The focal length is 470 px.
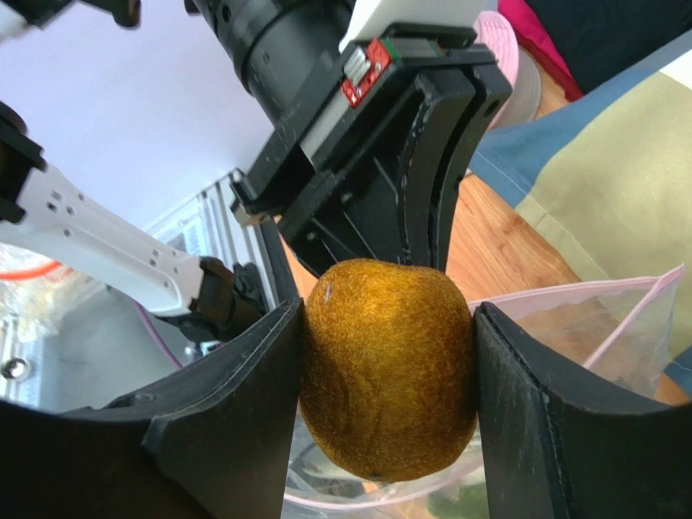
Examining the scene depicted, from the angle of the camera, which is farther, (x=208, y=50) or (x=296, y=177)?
(x=208, y=50)

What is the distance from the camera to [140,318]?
0.786 m

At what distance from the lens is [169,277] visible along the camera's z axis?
0.488 metres

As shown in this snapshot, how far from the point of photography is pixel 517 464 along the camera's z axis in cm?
8.8

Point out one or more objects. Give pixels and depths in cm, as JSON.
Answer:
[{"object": "checked pillow", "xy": [688, 163], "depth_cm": 31.3}, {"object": "orange-brown fruit", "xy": [391, 379], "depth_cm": 12.0}]

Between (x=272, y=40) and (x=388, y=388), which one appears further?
(x=272, y=40)

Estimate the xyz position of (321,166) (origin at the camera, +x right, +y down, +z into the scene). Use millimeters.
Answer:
(-8, -31, 156)

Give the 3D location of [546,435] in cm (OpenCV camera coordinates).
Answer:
(3.2, 2.8, 7.2)

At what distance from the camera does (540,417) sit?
7.4 cm

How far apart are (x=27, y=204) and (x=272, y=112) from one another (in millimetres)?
285

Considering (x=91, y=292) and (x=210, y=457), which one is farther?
(x=91, y=292)

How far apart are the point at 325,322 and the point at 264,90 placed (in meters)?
0.099

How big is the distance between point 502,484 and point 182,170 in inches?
31.66

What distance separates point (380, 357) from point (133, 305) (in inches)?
30.68

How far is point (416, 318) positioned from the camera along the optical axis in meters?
0.122

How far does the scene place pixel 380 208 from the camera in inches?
6.92

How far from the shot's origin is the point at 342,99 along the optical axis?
0.143m

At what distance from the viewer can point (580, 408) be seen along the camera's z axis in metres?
0.062
